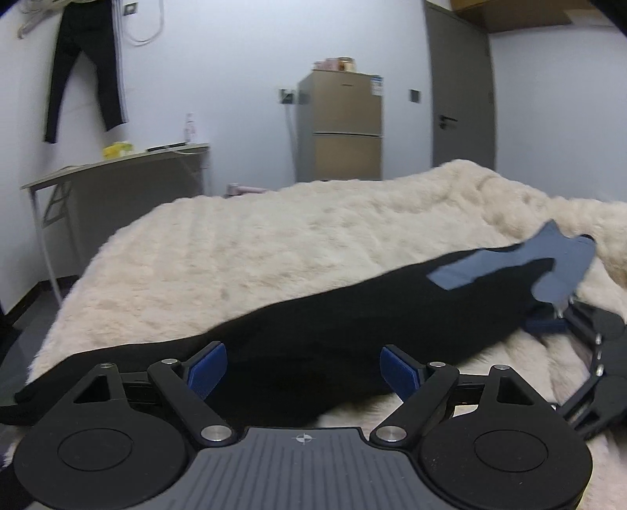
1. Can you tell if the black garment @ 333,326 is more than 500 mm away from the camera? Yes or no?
no
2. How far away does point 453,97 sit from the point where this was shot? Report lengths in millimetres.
1730 mm
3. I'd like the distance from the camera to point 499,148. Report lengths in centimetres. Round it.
195 cm
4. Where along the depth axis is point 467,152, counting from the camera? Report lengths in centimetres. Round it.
193 cm
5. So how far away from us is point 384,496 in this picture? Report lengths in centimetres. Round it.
4 cm
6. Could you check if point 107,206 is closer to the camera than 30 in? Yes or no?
no
